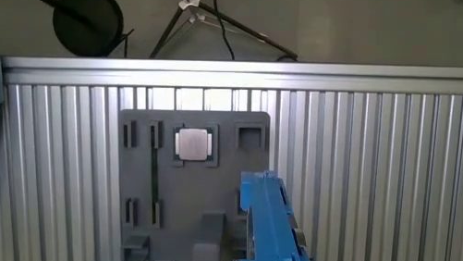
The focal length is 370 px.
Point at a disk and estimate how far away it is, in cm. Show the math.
Position in the image: (91, 33)
Edge pixels: (53, 21), (123, 21)
Apparent size = 123 - 53 = 70 px
Actual size: about 21.4 cm
Distance from the camera = focal length * actual size / apparent size = 370 * 21.4 / 70 = 113.1 cm
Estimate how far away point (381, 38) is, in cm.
128.5
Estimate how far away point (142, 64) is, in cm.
49.7
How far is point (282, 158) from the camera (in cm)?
51.3
